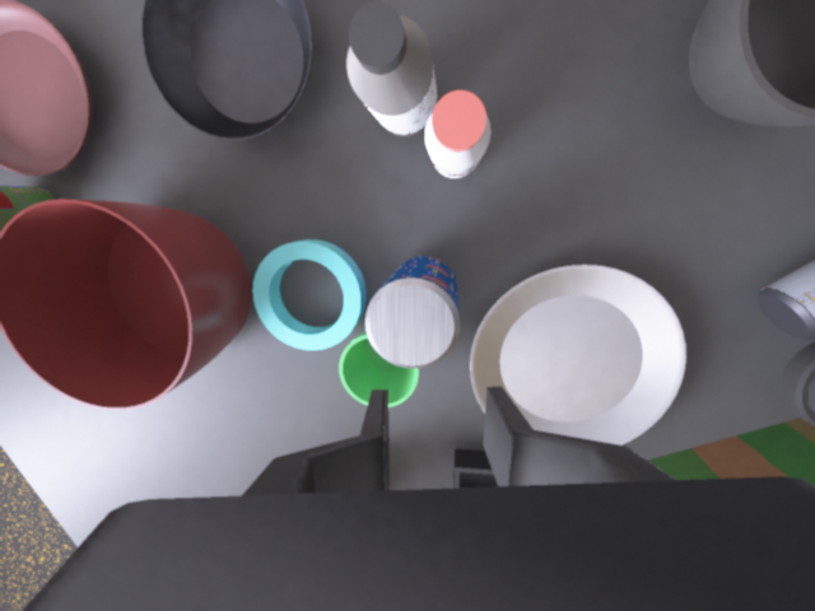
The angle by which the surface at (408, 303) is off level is 0 degrees.
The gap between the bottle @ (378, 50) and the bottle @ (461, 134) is 1.2 centimeters.
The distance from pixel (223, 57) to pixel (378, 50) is 22.1 centimeters.
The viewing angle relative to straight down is 16 degrees.
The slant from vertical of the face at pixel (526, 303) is 68 degrees.
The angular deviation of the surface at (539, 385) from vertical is 90 degrees.
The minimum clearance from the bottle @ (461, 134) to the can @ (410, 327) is 7.4 centimeters.
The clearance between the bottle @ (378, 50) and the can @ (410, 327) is 10.8 centimeters.
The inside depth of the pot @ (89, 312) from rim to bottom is 9.9 centimeters.
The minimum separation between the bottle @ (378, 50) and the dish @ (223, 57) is 4.9 centimeters.
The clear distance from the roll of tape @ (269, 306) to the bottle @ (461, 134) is 11.7 centimeters.
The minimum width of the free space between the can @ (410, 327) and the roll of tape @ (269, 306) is 2.6 centimeters.
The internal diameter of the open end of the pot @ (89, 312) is 17.0 centimeters.
